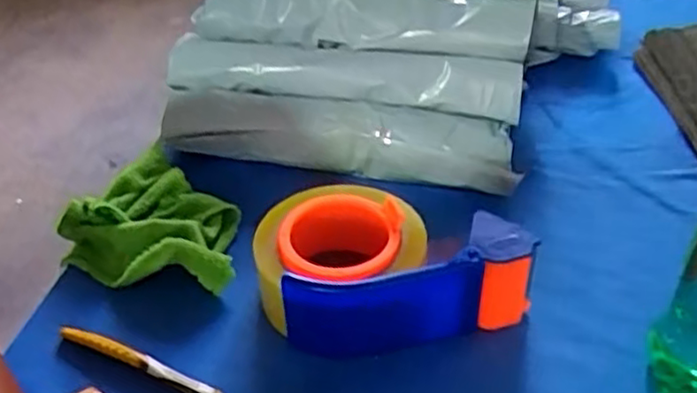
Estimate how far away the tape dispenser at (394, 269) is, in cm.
43.5
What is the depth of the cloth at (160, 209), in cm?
49.3
